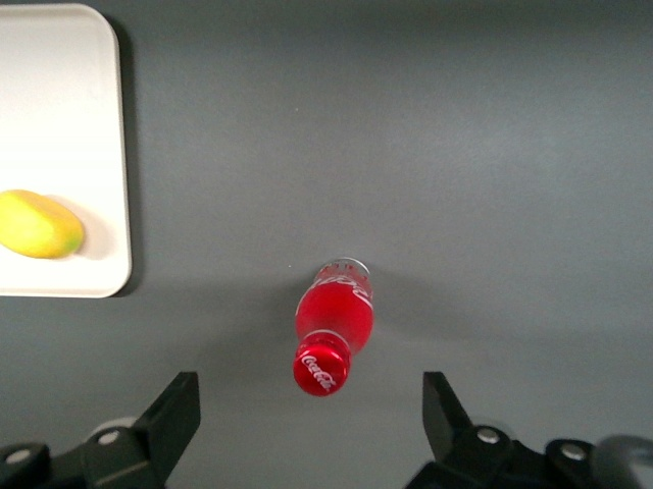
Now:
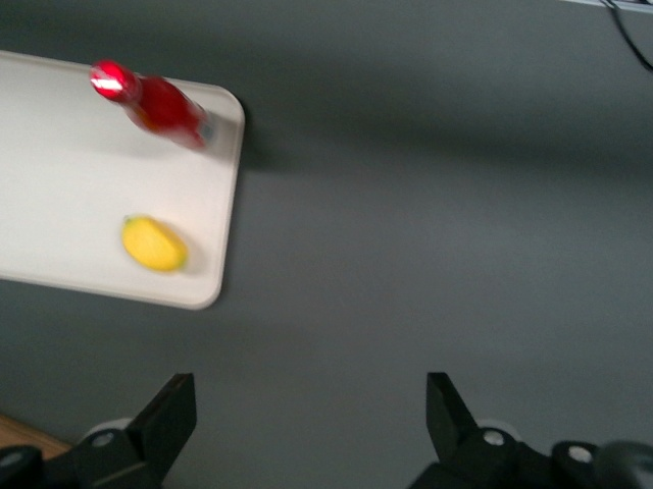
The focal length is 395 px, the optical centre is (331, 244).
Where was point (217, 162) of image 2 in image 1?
[96, 105]
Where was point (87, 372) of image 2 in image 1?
[0, 392]
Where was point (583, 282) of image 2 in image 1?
[624, 184]
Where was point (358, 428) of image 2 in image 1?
[338, 424]
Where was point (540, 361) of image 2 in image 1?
[575, 305]
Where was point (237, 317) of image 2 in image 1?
[159, 301]
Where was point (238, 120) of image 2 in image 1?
[108, 43]
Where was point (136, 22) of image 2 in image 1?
out of view
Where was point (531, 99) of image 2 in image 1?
out of view
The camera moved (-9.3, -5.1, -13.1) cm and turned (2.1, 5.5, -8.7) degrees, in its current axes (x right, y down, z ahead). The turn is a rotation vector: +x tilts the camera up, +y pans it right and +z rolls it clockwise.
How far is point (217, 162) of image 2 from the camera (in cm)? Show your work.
Same point in image 1: (96, 105)
Lens distortion: small
With the camera's turn undone = (96, 105) rotated by (-2.1, -5.5, 8.7) degrees = (70, 75)
Shift in x = 70 - 217 = -147 px
Pixels from centre = 70 - 331 = -261 px
Depth = (focal length × move right - pixels from centre × move ahead) / shift = (395 × (-9.3) - (-261) × (-13.1)) / (-147) = (-3673.5 - 3419.1) / (-147) = -7092.6 / (-147) = 48.2 cm
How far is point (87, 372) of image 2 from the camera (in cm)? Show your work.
Same point in image 1: (0, 392)
Lens distortion: small
With the camera's turn undone = (0, 392) rotated by (-2.1, -5.5, 8.7) degrees = (-98, 363)
Shift in x = -98 - 87 = -185 px
Pixels from centre = -98 - 331 = -429 px
Depth = (focal length × move right - pixels from centre × move ahead) / shift = (395 × (-9.3) - (-429) × (-13.1)) / (-185) = (-3673.5 - 5619.9) / (-185) = -9293.4 / (-185) = 50.2 cm
